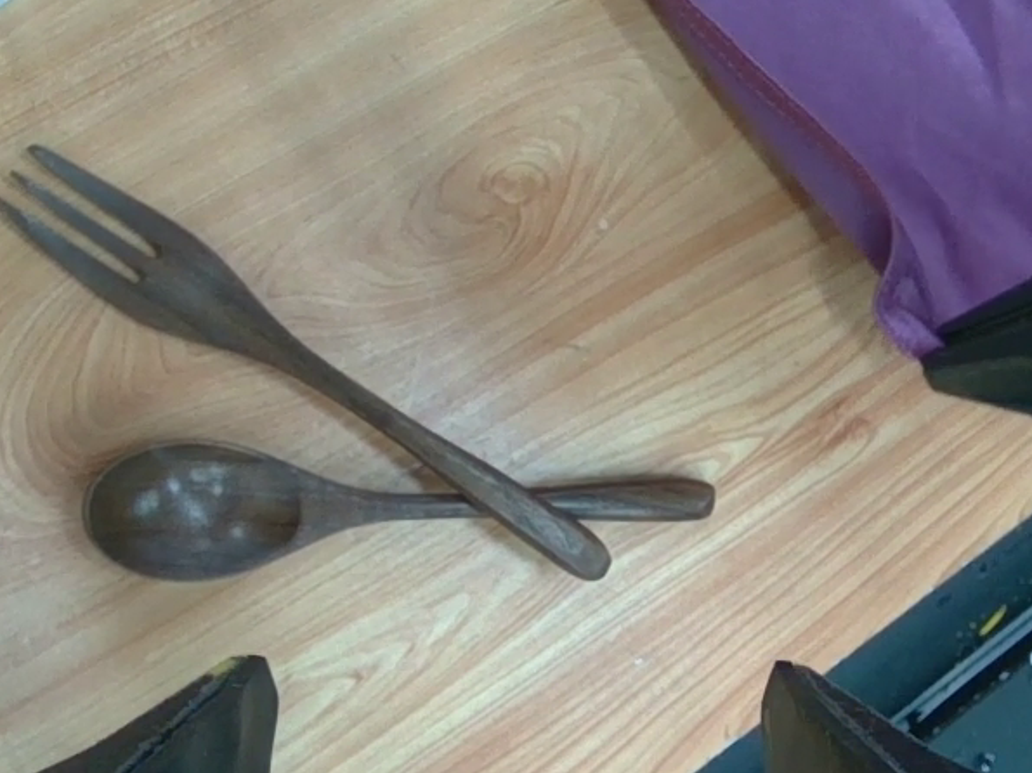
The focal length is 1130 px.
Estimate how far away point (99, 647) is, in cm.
26.7
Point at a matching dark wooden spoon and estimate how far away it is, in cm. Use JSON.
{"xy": [202, 510], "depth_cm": 25.3}
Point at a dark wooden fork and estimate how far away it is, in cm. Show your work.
Position in the image: (179, 288)
Opposite edges: (12, 176), (605, 571)
Size in pixels = sqrt((605 - 12)^2 + (571 - 176)^2) = 713 px
True size: about 16.5 cm
Depth = focal length * true size / size in pixels = 1130 * 16.5 / 713 = 26.2 cm
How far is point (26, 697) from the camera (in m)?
0.262
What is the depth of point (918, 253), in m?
0.328
